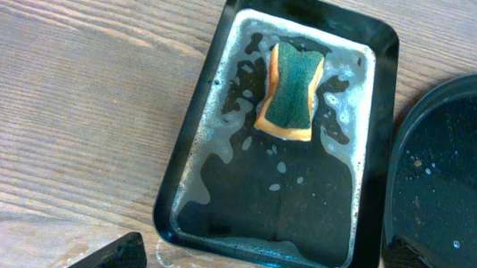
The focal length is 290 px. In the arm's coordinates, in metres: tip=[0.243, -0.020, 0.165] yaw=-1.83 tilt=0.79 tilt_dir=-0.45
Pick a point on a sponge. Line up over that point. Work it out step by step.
Sponge: pixel (296, 67)
Going straight down, the gripper lands at: (228, 244)
Offset right in the image ~ 0.055 m
Offset up in the image ~ 0.166 m
Image right, in the arm's axes = (cos(yaw), sin(yaw)) = (cos(-1.83), sin(-1.83)) = (-0.256, -0.967)
Image up, in the arm's axes = (-sin(yaw), cos(yaw)) = (0.967, -0.256)
Move = offset right * image right + offset up * image up = 0.055 * (-0.256, -0.967) + 0.166 * (0.967, -0.256) = (0.146, -0.096) m
Target = tip + move = (0.243, -0.020) + (0.146, -0.096) = (0.389, -0.116) m
Distance to move = sqrt(0.146**2 + (-0.096)**2) = 0.175 m
Already lined up (within 0.02 m)? 0.175 >= 0.02, so no
